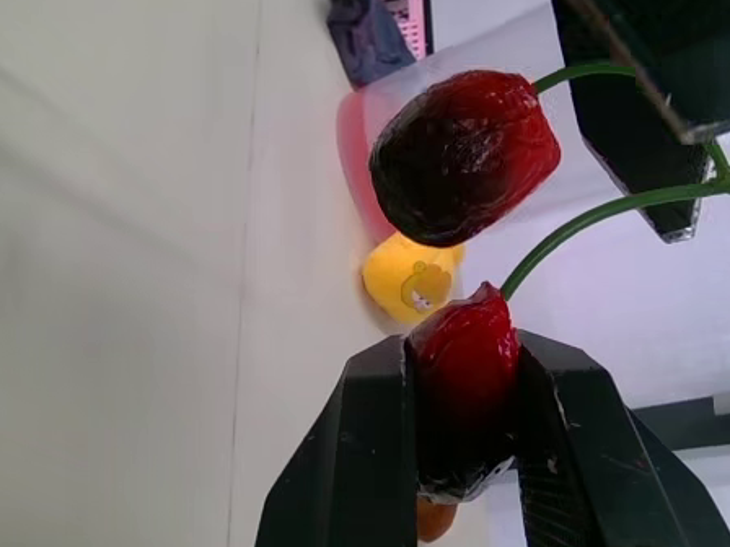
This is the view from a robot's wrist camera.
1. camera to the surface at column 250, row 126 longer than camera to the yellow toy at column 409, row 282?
No
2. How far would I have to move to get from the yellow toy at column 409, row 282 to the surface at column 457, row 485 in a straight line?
Around 43.4 centimeters
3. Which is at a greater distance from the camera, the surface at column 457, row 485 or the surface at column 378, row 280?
The surface at column 378, row 280
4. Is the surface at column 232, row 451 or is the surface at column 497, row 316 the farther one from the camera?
The surface at column 232, row 451
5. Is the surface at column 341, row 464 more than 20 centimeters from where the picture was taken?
No
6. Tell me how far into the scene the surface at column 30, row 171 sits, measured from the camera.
Around 28.4 centimeters
